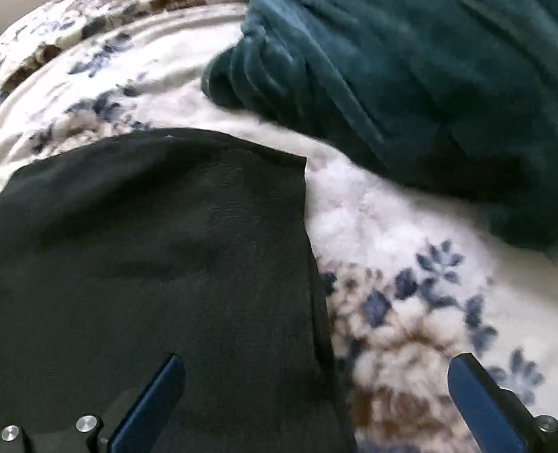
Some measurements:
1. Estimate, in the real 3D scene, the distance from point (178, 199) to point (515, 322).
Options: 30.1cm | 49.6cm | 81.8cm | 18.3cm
18.3cm
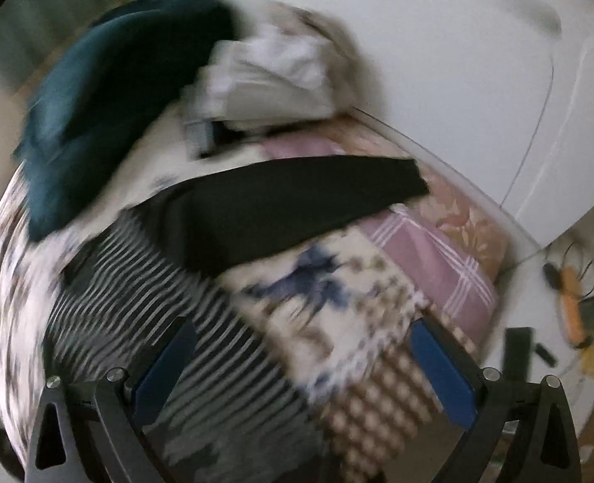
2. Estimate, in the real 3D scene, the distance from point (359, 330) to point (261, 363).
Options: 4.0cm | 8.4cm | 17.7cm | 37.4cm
8.4cm
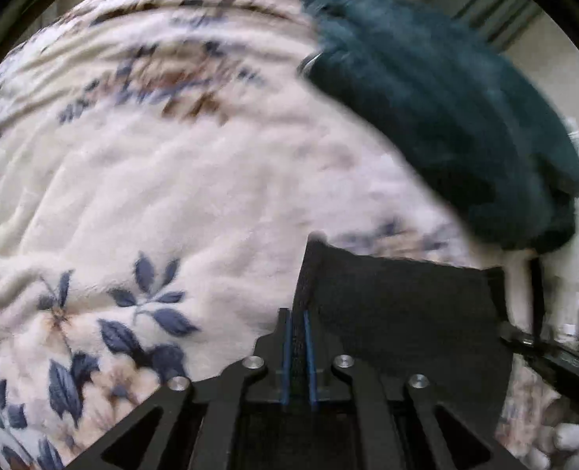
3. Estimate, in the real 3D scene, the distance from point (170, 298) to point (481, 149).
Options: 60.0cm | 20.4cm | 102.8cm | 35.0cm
35.0cm
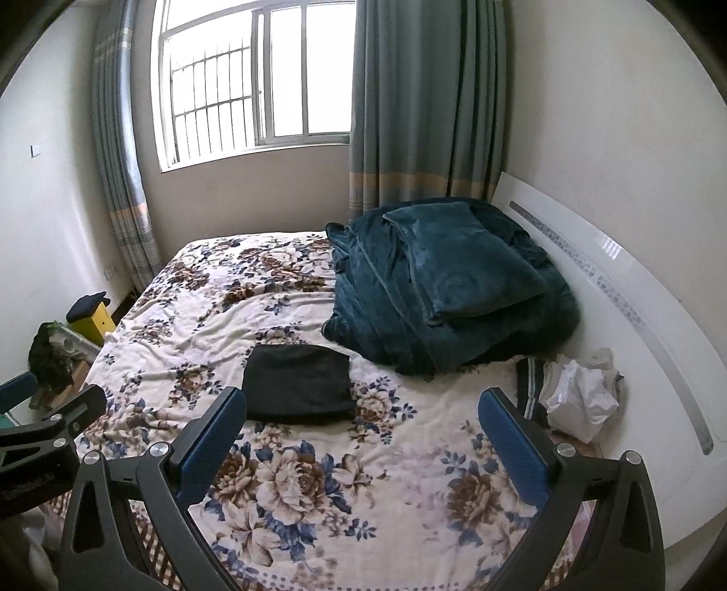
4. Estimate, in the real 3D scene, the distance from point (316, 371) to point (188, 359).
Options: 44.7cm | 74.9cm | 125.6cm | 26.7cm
44.7cm
